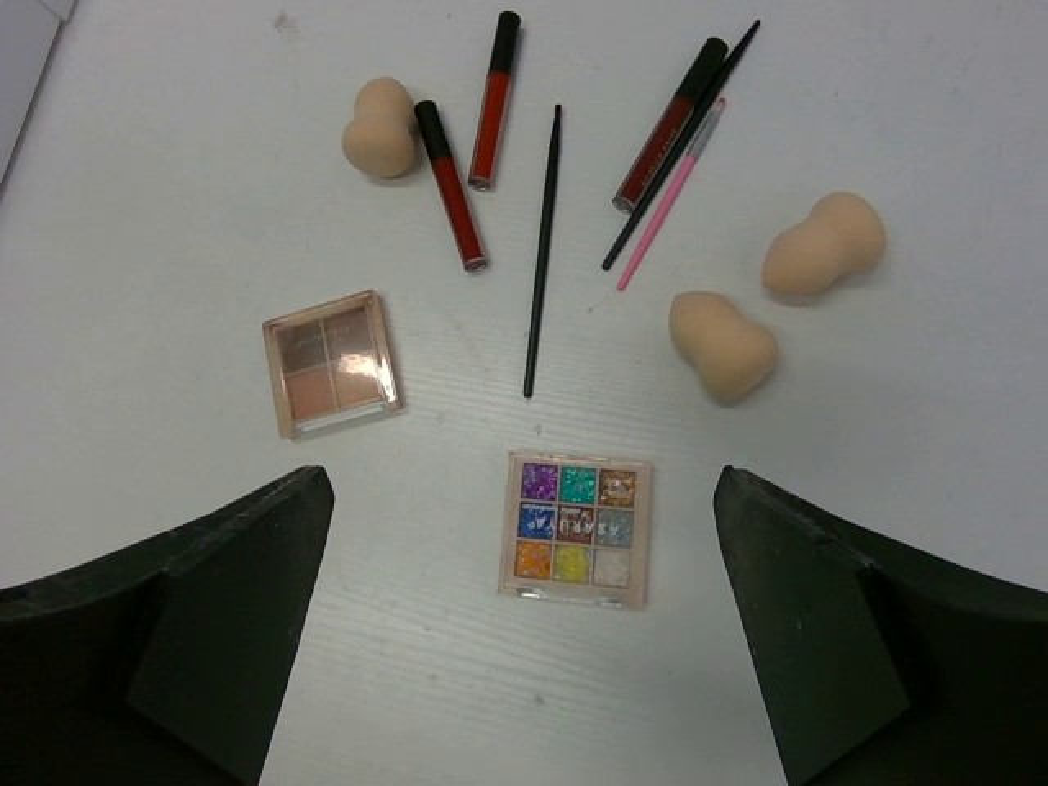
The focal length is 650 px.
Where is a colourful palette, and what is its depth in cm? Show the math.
Location: (577, 508)
Edges: (505, 524), (647, 535)
Span in the image = √((647 − 505)² + (535 − 524)²) = 142 px
Physical span ≈ 7.0 cm
Distance = focal length × physical span ÷ span in the image = 650 × 7.0 ÷ 142 = 32.0 cm
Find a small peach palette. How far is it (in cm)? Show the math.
Location: (329, 351)
Edges: (272, 380), (387, 349)
Span in the image = √((387 − 272)² + (380 − 349)²) = 119 px
Physical span ≈ 6.8 cm
Distance = focal length × physical span ÷ span in the image = 650 × 6.8 ÷ 119 = 37.1 cm
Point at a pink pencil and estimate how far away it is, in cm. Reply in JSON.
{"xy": [714, 113], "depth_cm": 34.0}
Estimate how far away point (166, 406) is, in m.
0.368
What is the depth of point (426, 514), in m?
0.332
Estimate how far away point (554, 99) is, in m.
0.358
